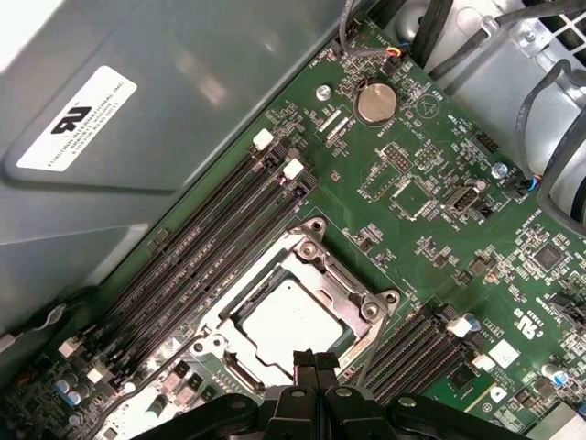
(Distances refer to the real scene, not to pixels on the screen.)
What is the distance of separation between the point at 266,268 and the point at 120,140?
108mm

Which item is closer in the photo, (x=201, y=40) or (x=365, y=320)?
(x=201, y=40)

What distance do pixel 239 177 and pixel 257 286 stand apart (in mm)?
58

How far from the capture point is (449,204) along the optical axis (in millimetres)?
184

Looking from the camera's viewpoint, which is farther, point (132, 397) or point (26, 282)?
point (132, 397)

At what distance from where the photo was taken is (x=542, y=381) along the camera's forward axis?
196mm

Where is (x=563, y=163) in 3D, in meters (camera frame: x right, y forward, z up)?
(0.113, 0.149, 0.026)

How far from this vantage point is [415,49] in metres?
0.196

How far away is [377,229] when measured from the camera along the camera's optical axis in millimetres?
194

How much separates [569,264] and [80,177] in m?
0.231

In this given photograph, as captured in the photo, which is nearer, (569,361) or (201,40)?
(201,40)

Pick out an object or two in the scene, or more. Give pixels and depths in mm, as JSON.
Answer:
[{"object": "silvery metal cpu cover", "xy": [341, 276], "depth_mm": 190}, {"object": "small flat square cpu", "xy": [287, 321], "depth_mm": 191}, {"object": "green motherboard", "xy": [431, 211], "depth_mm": 193}]

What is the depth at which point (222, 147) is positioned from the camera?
188 millimetres

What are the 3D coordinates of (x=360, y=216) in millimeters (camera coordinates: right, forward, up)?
(36, 194, 4)

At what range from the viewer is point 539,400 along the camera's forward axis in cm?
19.7

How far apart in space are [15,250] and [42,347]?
126 millimetres

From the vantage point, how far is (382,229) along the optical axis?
0.636 ft

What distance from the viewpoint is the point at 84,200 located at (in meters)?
0.116
